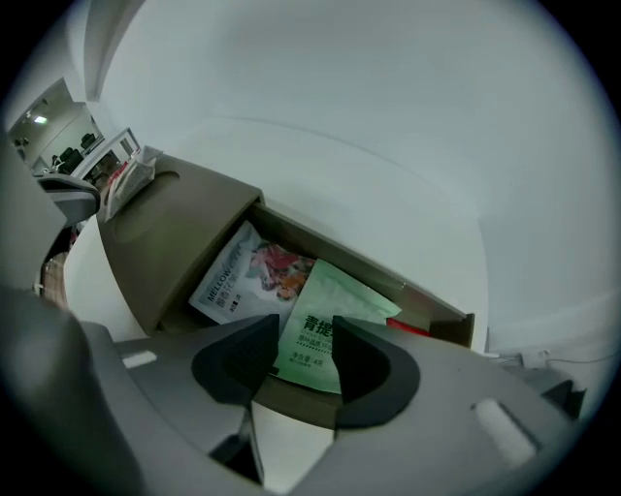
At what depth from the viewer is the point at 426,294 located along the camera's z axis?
0.09 meters

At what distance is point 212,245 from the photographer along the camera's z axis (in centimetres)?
7.7

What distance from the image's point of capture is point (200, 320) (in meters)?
0.10

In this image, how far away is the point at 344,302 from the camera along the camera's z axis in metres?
0.11

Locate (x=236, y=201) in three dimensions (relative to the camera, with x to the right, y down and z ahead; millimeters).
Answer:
(-47, -28, 91)

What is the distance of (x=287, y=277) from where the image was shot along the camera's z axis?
11.9cm

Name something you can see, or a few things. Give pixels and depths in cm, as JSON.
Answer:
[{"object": "green packet", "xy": [318, 303], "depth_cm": 11.2}, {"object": "white flowered packet", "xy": [246, 275], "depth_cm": 11.0}]

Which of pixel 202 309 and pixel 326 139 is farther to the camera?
pixel 326 139

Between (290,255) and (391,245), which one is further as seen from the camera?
(391,245)

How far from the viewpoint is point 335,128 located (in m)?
0.26

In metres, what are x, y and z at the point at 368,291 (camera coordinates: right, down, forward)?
(0.053, 0.041, 0.117)

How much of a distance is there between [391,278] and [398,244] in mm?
94

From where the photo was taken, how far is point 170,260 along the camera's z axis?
0.07 meters

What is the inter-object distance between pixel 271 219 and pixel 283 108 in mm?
326

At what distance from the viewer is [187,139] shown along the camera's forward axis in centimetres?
26.9

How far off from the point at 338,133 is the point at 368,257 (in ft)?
0.88

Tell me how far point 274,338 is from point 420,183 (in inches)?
13.69

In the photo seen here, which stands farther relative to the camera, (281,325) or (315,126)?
(315,126)
